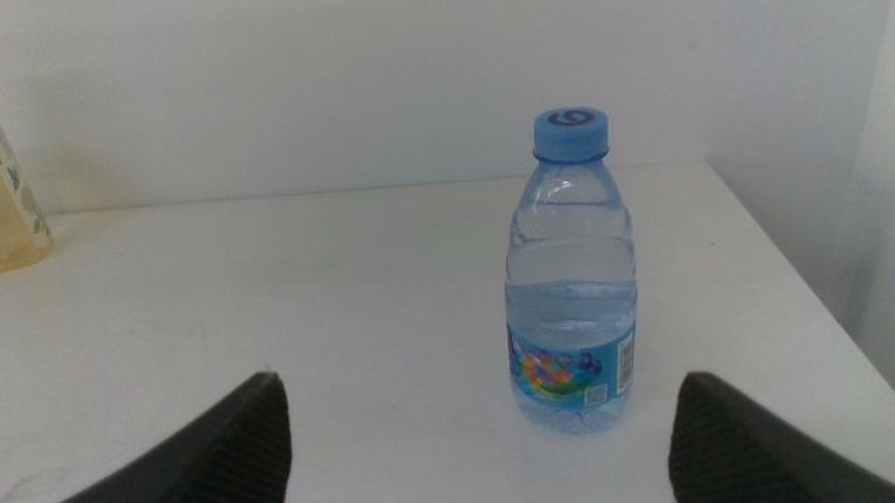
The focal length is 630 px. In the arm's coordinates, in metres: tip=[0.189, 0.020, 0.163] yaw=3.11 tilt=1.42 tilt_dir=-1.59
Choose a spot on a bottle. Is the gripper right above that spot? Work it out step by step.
Bottle: pixel (569, 253)
Going straight down, the gripper lands: below the picture
Offset right in the picture ~ 0.043 m
Offset up in the picture ~ 0.156 m
Picture right, in the arm's axes = (cos(yaw), sin(yaw)) = (cos(3.11), sin(3.11)) = (-1.000, 0.032)
Picture up, in the arm's axes = (-sin(yaw), cos(yaw)) = (-0.032, -1.000)
Move = offset right * picture right + offset up * picture up = 0.043 * (-1.000, 0.032) + 0.156 * (-0.032, -1.000) = (-0.048, -0.155) m
Goal = tip + move = (0.189, 0.020) + (-0.048, -0.155) = (0.141, -0.135) m
Distance to move = sqrt((-0.048)**2 + (-0.155)**2) = 0.162 m
Lined up (within 0.02 m)? 0.162 >= 0.02, so no
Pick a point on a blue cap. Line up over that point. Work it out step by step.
Blue cap: pixel (569, 127)
Going straight down, the gripper lands: below the picture
Offset right in the picture ~ 0.041 m
Offset up in the picture ~ 0.155 m
Picture right, in the arm's axes = (cos(yaw), sin(yaw)) = (cos(3.11), sin(3.11)) = (-1.000, 0.032)
Picture up, in the arm's axes = (-sin(yaw), cos(yaw)) = (-0.032, -1.000)
Move = offset right * picture right + offset up * picture up = 0.041 * (-1.000, 0.032) + 0.155 * (-0.032, -1.000) = (-0.046, -0.154) m
Goal = tip + move = (0.189, 0.020) + (-0.046, -0.154) = (0.143, -0.134) m
Distance to move = sqrt((-0.046)**2 + (-0.154)**2) = 0.161 m
Lined up before the move (within 0.02 m)? 0.161 >= 0.02, so no
